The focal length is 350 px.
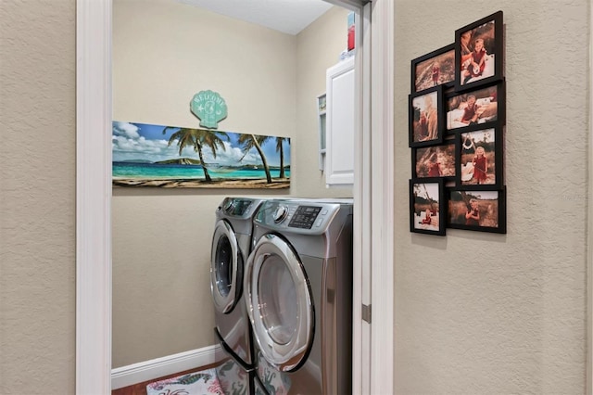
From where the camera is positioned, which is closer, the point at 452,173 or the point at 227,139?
the point at 452,173

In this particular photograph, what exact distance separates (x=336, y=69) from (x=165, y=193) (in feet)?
4.71

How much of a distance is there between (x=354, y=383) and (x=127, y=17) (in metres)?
2.53

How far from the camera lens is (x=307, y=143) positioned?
2.83 m

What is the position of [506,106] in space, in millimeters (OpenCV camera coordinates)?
(501, -218, 839)

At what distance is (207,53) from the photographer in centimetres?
261

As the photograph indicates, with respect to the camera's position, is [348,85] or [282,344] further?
[348,85]

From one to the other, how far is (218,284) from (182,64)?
5.14ft

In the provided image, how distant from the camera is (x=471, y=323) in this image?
0.92m

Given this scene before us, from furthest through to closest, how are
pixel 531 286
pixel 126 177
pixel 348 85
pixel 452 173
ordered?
1. pixel 126 177
2. pixel 348 85
3. pixel 452 173
4. pixel 531 286

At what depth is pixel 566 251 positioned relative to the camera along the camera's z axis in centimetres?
73

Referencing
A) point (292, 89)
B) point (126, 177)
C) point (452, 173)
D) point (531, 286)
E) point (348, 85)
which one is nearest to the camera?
point (531, 286)

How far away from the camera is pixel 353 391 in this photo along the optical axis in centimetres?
124

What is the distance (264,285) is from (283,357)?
0.37 m

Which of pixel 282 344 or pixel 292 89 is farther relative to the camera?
pixel 292 89

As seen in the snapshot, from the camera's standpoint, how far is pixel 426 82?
1030mm

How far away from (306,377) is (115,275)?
1.58 meters

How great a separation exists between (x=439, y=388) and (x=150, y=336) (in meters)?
2.08

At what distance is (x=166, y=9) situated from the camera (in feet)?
8.04

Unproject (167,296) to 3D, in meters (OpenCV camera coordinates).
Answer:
(-0.92, 0.71, 2.51)

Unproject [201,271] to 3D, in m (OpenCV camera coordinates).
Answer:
(-0.71, 0.55, 2.64)

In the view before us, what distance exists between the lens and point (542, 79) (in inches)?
30.4

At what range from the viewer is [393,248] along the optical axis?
1.15 metres
